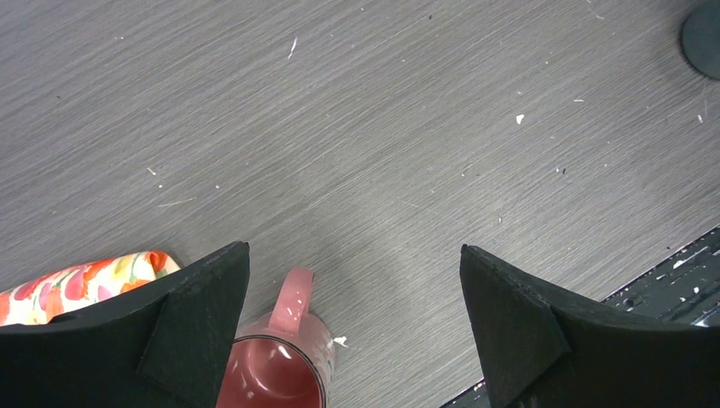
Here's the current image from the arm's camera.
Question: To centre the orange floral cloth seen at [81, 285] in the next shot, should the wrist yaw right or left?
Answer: left

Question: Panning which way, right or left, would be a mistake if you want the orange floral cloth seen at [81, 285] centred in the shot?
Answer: right

